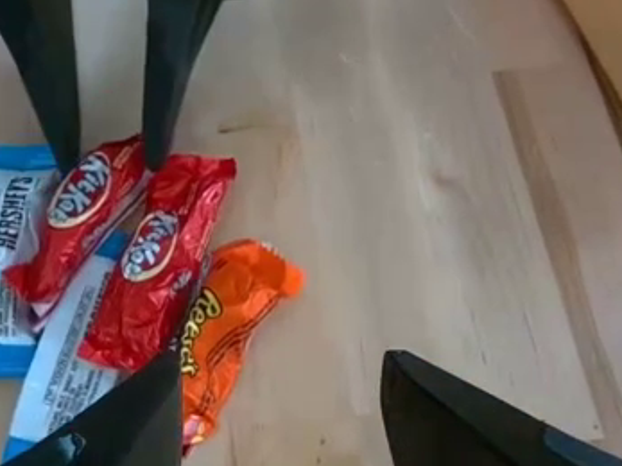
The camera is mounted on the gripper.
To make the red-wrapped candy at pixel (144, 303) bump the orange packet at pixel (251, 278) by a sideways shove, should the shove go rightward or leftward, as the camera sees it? rightward
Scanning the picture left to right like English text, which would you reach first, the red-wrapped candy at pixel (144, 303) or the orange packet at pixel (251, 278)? the red-wrapped candy
